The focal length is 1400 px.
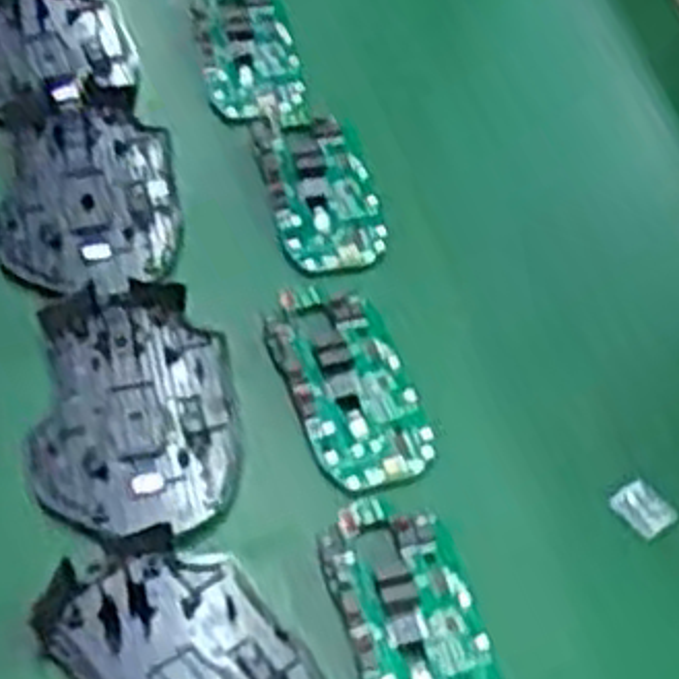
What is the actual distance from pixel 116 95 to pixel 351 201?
102 mm

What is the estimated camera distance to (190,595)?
46.0 cm

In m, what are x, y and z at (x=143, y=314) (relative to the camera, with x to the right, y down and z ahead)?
(-0.072, -0.009, 0.523)

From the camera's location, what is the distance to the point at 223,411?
504 millimetres

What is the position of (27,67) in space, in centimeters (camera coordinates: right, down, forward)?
(-12.0, -10.6, 56.0)

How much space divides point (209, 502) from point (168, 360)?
60 millimetres

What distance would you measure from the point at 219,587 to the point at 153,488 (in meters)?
0.04

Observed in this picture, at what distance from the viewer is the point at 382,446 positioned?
1.629 ft

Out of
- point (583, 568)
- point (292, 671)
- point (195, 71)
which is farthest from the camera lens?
point (195, 71)

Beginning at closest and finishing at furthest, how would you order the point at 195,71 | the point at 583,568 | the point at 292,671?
the point at 292,671 → the point at 583,568 → the point at 195,71

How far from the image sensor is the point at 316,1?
79.8cm

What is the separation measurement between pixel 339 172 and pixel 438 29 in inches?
11.44

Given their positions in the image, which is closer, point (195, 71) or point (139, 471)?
point (139, 471)

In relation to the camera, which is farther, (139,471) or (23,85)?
(23,85)

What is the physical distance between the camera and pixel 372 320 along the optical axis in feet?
1.73

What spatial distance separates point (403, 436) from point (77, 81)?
19.6 cm

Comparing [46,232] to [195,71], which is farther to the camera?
[195,71]

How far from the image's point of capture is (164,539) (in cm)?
46.8

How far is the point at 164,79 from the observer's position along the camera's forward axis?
1.929ft

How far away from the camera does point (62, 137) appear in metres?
0.55

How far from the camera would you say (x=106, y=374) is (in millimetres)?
508

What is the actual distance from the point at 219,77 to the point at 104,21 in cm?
5.5

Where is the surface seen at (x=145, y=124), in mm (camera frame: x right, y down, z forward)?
(-77, -85, 570)
